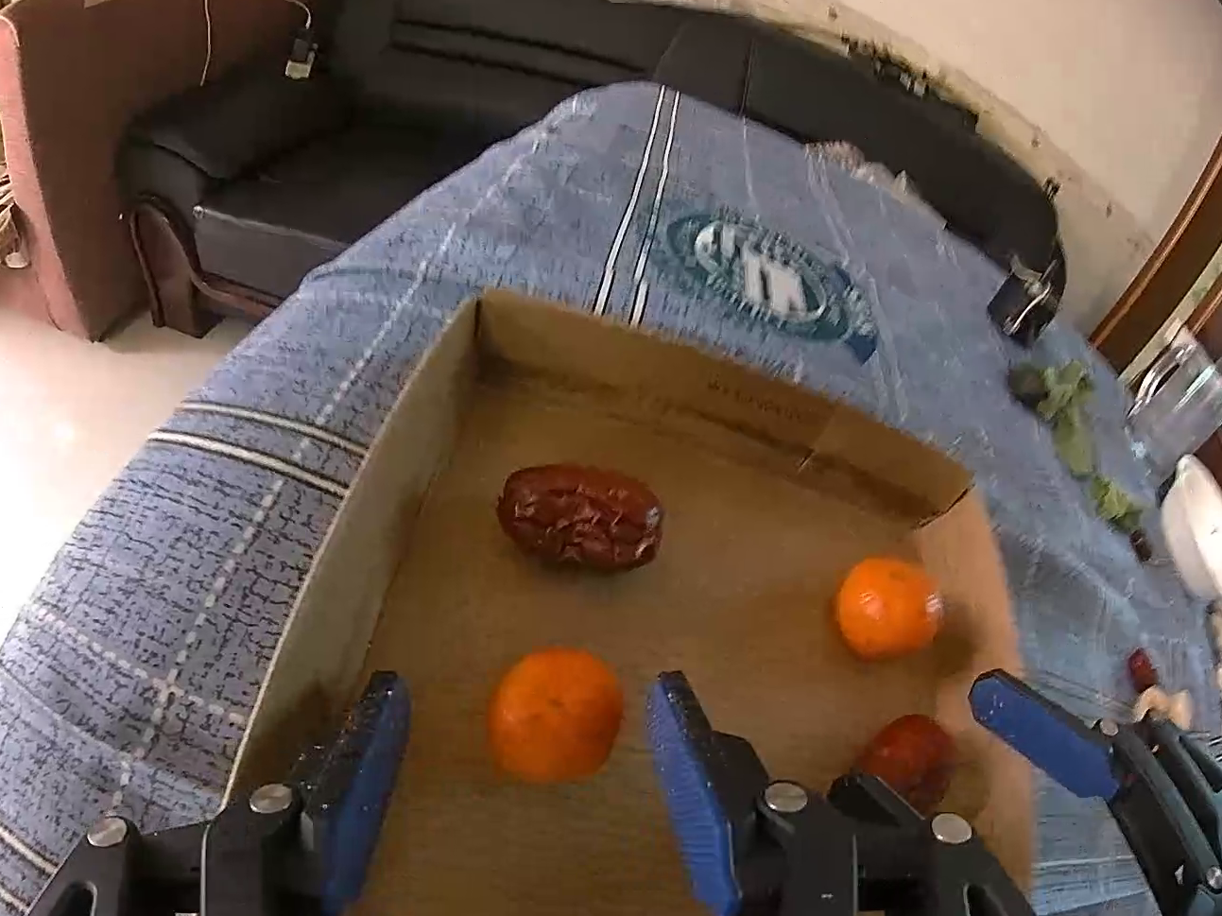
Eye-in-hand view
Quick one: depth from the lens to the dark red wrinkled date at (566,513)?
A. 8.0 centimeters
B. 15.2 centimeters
B. 15.2 centimeters
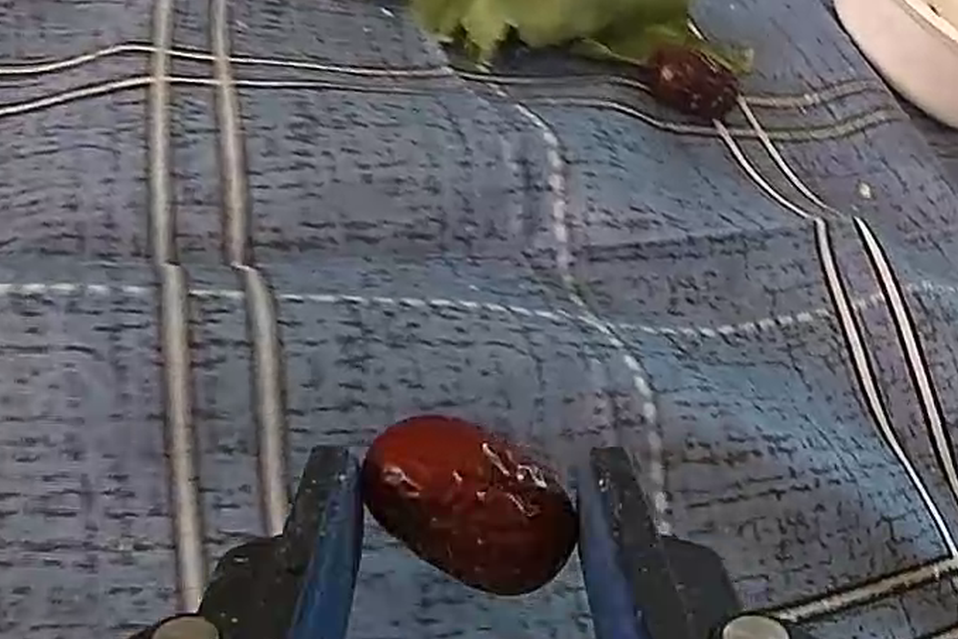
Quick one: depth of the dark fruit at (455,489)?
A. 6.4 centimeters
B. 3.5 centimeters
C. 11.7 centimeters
C. 11.7 centimeters
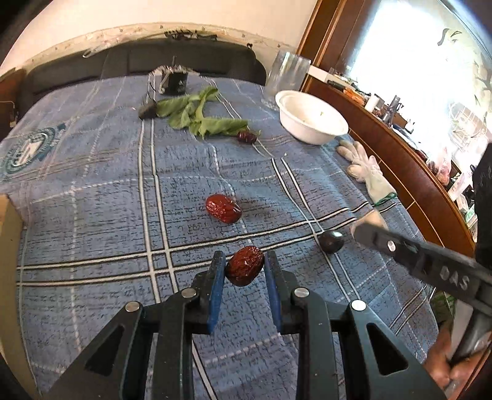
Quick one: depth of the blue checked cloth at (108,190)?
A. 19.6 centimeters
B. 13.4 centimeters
B. 13.4 centimeters
